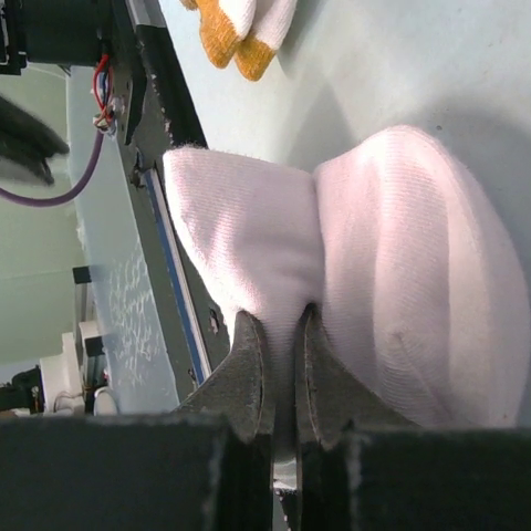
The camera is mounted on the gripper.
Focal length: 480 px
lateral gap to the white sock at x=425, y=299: 2.9 cm to the right
